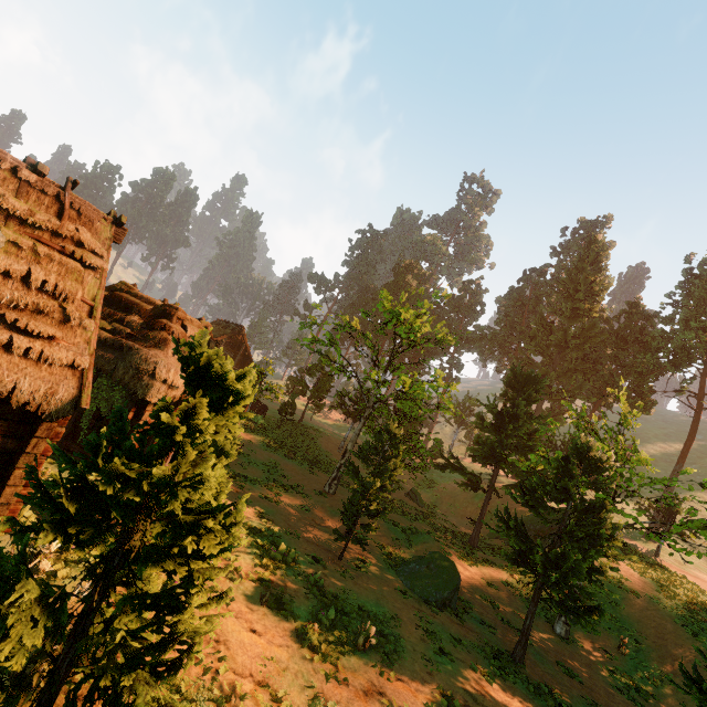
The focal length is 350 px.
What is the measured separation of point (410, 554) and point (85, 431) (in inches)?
636

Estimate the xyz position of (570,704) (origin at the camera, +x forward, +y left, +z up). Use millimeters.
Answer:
(11797, -7244, -11705)

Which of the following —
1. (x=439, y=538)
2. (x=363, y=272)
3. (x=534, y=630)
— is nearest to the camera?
(x=534, y=630)

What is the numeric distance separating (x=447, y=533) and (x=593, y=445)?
15.8 metres

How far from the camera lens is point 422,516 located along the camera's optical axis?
1076 inches

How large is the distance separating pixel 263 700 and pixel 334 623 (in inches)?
142

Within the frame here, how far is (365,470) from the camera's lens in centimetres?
3375

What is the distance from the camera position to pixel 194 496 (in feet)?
16.8

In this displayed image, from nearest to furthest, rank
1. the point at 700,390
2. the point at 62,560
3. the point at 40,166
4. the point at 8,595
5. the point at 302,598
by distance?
the point at 8,595, the point at 62,560, the point at 40,166, the point at 302,598, the point at 700,390

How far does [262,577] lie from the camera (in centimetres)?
1130

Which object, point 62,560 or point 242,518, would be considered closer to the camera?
point 242,518

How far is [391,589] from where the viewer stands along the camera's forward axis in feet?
47.3

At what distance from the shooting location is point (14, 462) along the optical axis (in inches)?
298

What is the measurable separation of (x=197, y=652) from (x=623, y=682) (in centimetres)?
2028

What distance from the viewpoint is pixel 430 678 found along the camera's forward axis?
10133 millimetres

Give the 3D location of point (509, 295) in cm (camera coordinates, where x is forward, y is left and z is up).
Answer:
(5197, -2298, 853)

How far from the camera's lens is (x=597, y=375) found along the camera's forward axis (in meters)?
38.9

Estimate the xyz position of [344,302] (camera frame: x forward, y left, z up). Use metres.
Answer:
(70.81, 1.88, 10.29)

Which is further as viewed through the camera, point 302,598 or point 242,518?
point 302,598

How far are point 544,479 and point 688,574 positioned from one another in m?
24.5

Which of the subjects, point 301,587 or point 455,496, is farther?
point 455,496

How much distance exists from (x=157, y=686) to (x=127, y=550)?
1.51 m

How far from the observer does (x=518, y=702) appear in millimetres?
10859
